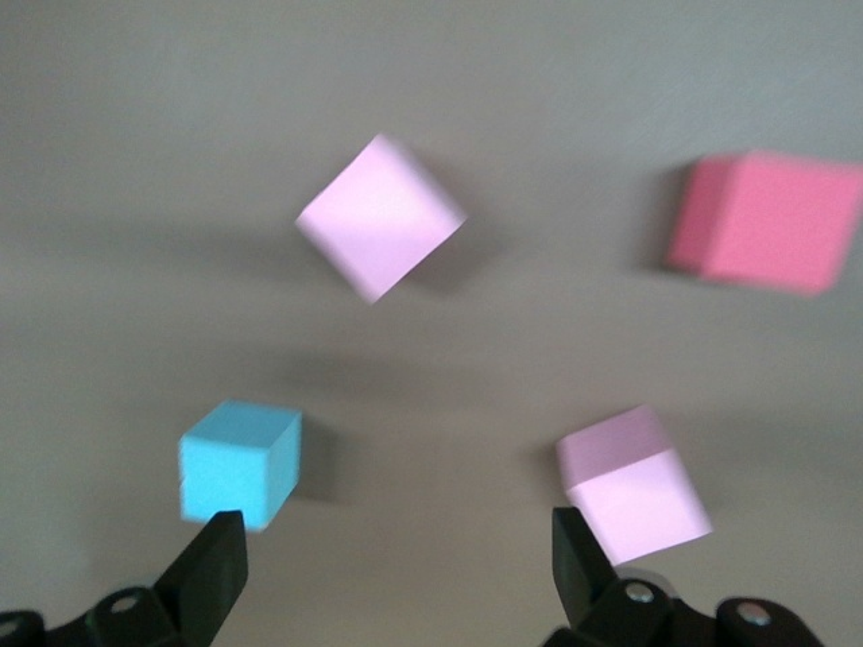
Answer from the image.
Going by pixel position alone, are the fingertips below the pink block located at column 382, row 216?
Yes.

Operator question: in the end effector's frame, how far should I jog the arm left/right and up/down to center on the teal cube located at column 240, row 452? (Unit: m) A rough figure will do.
It's 0.11 m left and 0.04 m down in the gripper's frame.

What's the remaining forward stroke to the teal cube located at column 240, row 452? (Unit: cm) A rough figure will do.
16 cm.

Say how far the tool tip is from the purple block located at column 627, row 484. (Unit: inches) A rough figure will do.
Around 7 in, I'd say.

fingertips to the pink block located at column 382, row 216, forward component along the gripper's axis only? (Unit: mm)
I'd say 117 mm.

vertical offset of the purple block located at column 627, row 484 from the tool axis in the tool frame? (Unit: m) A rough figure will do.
It's 0.05 m down in the gripper's frame.

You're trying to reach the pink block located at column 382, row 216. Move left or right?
Left!

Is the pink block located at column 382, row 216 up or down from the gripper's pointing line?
The gripper should go up.

